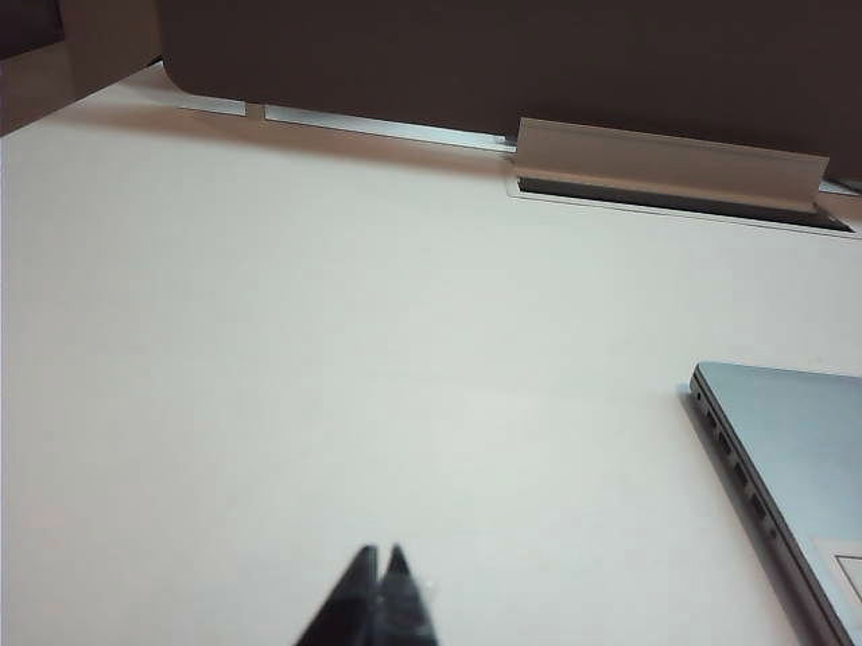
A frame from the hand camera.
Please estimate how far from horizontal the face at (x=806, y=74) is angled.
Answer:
84°
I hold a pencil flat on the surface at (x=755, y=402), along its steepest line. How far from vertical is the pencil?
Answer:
89°
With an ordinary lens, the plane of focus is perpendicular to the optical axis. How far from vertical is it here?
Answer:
32°
